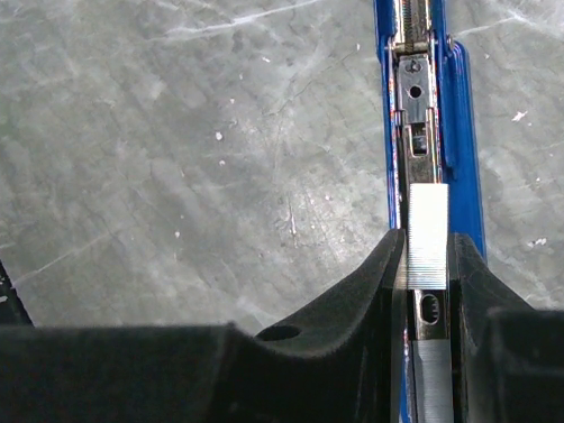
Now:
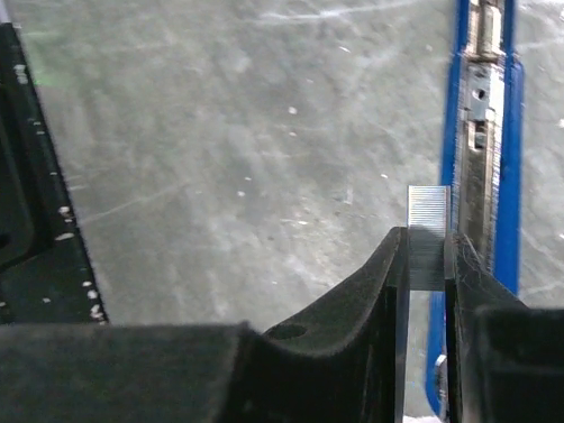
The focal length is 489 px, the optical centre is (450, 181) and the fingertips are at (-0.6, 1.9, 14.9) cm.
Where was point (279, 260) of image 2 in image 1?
[229, 302]
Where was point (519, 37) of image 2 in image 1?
[458, 22]
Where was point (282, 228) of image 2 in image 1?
[226, 267]
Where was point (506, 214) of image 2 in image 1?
[464, 226]
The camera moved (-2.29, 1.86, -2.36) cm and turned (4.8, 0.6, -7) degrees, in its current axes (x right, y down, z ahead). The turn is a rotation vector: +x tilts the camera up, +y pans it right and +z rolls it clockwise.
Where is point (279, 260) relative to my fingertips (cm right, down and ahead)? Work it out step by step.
In image 1: (229, 302)
Lens distortion: small
Without the rotation = (229, 302) rotated by (-4.8, -0.6, 7) degrees = (202, 318)
Parallax in x = 202 - 279 = -77 px
Pixels from centre = 202 - 450 = -248 px
Depth = (focal length * move right - pixels from centre * move ahead) / parallax = (489 * (-2.29) - (-248) * (-2.36)) / (-77) = (-1119.81 - 585.28) / (-77) = -1705.09 / (-77) = 22.1 cm
Right of the camera = (x - centre x) * depth / focal length = (279 - 450) * 22.1 / 489 = -7.7 cm
Down from the camera = (y - centre y) * depth / focal length = (260 - 181) * 22.1 / 489 = 3.6 cm
From the fingertips = (right, down, depth) - fingertips = (-7.7, 3.6, 22.1) - (-0.6, 1.9, 14.9) = (-7.1, 1.7, 7.2) cm
Would closing now pinch that exact spot? no
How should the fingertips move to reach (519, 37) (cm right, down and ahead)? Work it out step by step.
In image 1: (458, 22)
Lens distortion: small
Without the rotation = (458, 22) rotated by (-4.8, -0.6, 7) degrees = (469, 68)
Parallax in x = 469 - 519 = -50 px
Pixels from centre = 469 - 450 = 19 px
Depth = (focal length * move right - pixels from centre * move ahead) / parallax = (489 * (-2.29) - 19 * (-2.36)) / (-50) = (-1119.81 - (-44.84)) / (-50) = -1074.97 / (-50) = 21.5 cm
Right of the camera = (x - centre x) * depth / focal length = (519 - 450) * 21.5 / 489 = 3.0 cm
Down from the camera = (y - centre y) * depth / focal length = (37 - 181) * 21.5 / 489 = -6.3 cm
From the fingertips = (right, down, depth) - fingertips = (3.0, -6.3, 21.5) - (-0.6, 1.9, 14.9) = (3.6, -8.2, 6.6) cm
Would closing now pinch that exact spot? no
